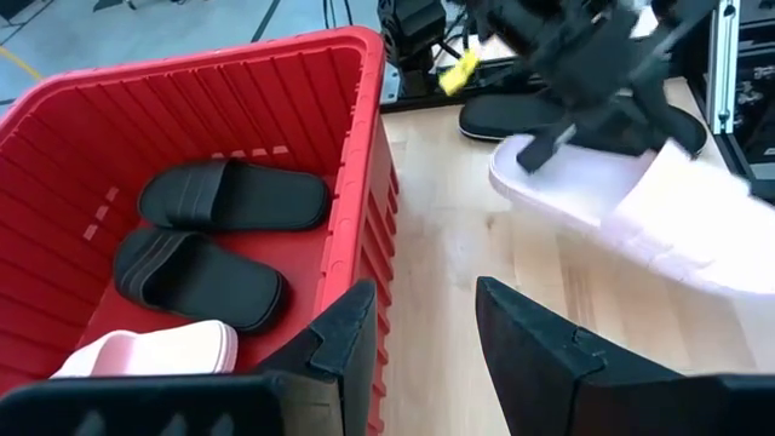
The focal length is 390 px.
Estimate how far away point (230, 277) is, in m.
0.464
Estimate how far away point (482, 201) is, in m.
0.490
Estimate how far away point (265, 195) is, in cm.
51.6
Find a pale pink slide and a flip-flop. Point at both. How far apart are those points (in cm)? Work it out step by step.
Pale pink slide: pixel (191, 349), depth ≈ 39.6 cm
Flip-flop: pixel (184, 277), depth ≈ 47.1 cm
Gap in the image plane ≈ 7.8 cm
Depth gap = 47.1 − 39.6 = 7.5 cm
Total distance = √(gap in the image plane² + depth gap²) = √(7.8² + 7.5²) = 10.8 cm
